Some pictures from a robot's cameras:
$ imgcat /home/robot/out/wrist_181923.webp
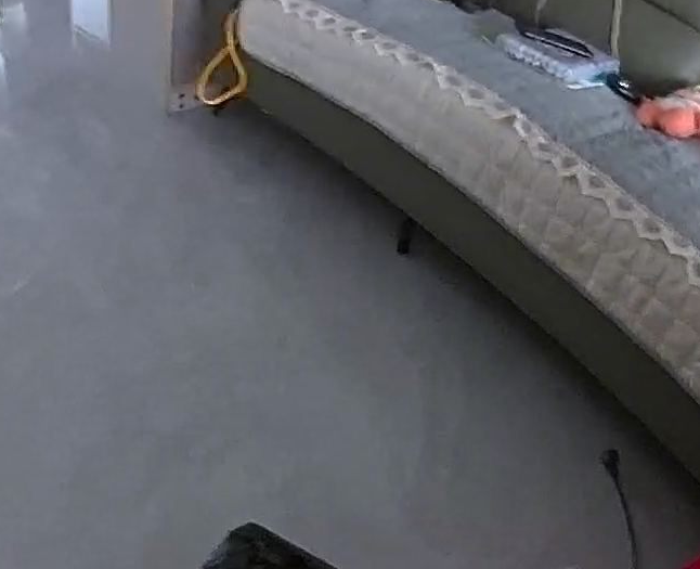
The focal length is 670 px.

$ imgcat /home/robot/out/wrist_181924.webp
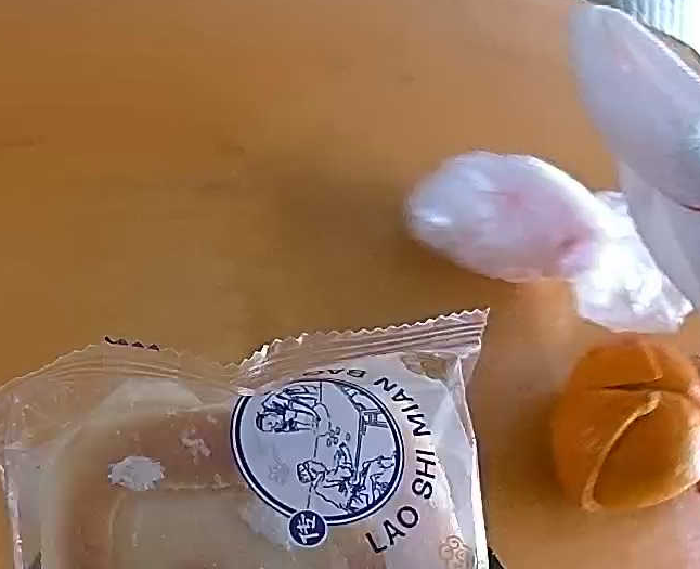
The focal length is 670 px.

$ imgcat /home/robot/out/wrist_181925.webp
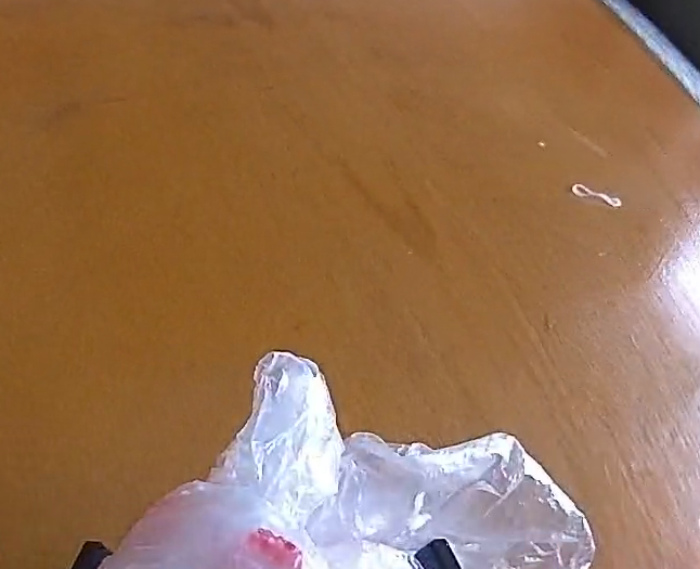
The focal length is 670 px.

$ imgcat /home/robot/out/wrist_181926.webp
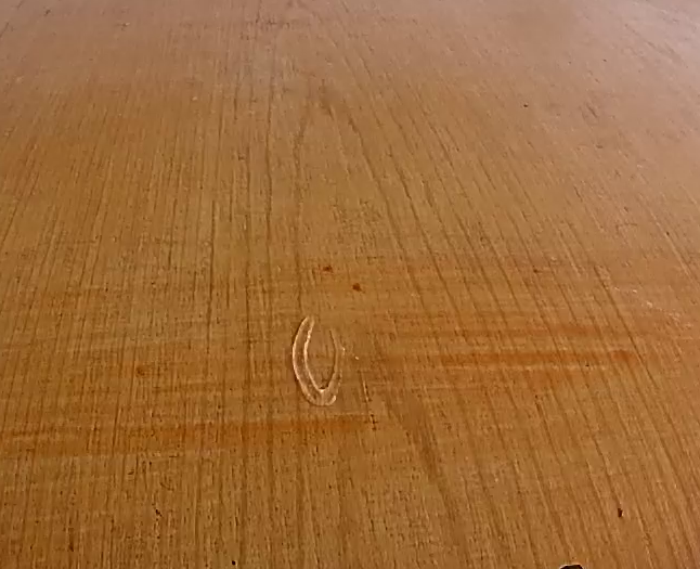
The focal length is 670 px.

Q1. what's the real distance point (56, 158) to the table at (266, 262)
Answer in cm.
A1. 8.2

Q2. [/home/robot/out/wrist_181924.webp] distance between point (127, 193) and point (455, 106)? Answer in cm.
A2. 18.4

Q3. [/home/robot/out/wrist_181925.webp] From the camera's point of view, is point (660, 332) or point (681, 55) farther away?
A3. point (681, 55)

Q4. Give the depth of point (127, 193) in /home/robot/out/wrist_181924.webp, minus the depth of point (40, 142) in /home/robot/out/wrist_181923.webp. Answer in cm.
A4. -127.9

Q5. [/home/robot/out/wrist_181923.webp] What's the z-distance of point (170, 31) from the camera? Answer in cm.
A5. 150.9

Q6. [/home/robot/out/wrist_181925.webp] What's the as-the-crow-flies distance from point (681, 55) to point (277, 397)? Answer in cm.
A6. 137.7

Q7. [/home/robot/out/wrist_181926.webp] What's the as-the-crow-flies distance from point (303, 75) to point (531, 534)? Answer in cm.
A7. 18.1

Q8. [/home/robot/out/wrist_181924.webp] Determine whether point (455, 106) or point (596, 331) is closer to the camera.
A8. point (596, 331)

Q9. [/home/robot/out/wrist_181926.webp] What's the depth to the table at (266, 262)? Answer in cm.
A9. 16.5

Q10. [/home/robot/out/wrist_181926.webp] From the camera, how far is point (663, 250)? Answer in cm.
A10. 19.1

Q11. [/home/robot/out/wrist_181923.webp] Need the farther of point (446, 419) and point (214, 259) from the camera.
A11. point (214, 259)

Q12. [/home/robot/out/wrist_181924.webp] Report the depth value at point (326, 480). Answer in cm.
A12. 8.9

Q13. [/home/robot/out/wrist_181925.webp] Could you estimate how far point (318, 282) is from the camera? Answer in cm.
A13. 20.1

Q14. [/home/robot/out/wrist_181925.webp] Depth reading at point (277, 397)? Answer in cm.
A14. 10.3

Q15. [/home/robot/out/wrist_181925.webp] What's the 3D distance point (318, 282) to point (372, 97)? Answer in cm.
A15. 10.2

